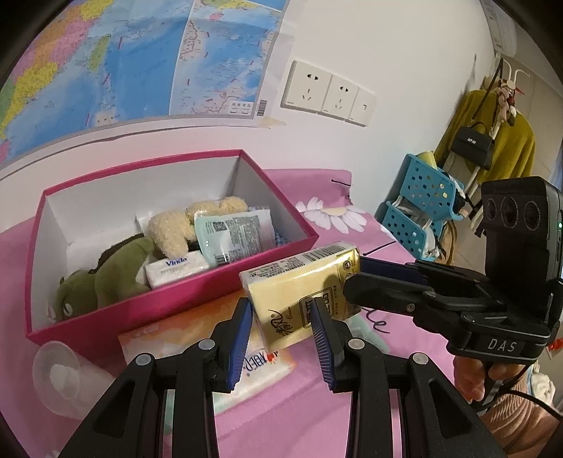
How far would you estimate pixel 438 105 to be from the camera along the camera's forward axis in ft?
1.739

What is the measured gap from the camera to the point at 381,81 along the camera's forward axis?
35.0 cm

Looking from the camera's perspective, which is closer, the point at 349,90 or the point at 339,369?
the point at 339,369

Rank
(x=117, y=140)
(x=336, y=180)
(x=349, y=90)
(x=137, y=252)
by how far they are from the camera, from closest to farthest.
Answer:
(x=137, y=252) → (x=117, y=140) → (x=349, y=90) → (x=336, y=180)

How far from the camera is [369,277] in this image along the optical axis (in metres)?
0.108

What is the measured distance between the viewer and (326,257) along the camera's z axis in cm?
12.5

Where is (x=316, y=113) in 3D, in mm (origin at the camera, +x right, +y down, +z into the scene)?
(63, -250, 348)

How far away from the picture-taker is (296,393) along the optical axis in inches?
7.11

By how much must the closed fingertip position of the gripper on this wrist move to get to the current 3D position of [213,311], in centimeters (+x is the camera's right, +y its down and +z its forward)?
(-5.8, 1.9, 3.8)

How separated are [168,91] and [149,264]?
22.0 centimetres

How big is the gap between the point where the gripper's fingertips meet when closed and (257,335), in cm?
5.4

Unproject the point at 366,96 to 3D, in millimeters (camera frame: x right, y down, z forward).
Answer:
(181, -327, 361)

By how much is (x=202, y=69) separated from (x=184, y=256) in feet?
0.792

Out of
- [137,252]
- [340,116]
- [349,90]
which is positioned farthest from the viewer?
[340,116]

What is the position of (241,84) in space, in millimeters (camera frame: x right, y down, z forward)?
(-60, -234, 242)

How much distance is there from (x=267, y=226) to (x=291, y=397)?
18.7cm

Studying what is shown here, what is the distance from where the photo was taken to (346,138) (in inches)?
17.21

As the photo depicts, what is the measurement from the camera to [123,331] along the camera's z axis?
0.418ft

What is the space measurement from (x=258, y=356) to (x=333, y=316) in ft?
0.224

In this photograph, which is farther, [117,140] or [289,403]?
[117,140]

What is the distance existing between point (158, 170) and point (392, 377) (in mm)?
295

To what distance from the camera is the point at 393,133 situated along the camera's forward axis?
51.6 centimetres

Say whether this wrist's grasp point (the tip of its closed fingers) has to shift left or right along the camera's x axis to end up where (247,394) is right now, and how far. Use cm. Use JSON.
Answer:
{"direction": "left", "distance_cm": 2.6}

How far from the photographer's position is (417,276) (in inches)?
5.11

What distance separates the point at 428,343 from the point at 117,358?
0.407 metres

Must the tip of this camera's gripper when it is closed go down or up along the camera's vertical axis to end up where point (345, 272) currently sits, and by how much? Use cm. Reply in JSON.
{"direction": "up", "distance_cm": 1.9}

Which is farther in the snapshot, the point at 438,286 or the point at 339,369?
the point at 438,286
